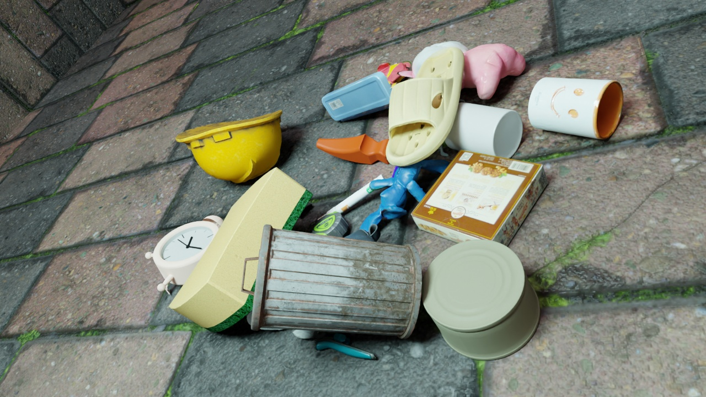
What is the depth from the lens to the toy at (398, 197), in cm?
80.2
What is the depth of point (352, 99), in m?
0.98
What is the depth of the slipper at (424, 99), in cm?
82.1
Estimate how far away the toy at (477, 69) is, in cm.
94.7
